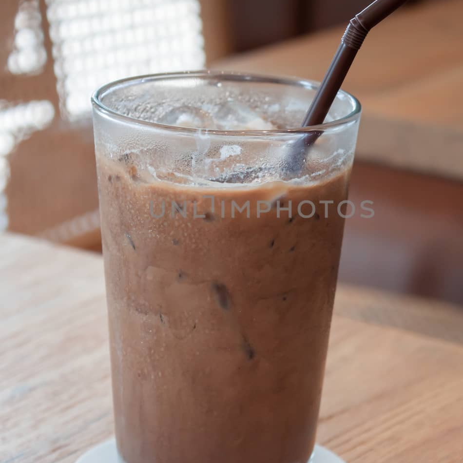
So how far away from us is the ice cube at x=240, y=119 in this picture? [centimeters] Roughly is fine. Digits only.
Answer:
46
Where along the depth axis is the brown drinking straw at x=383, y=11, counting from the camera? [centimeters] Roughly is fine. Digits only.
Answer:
41
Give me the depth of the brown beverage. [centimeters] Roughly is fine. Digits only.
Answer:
42
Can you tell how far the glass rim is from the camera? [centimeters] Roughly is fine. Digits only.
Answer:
47
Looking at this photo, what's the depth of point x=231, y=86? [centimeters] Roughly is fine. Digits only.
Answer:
47
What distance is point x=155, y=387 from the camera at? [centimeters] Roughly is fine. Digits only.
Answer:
44
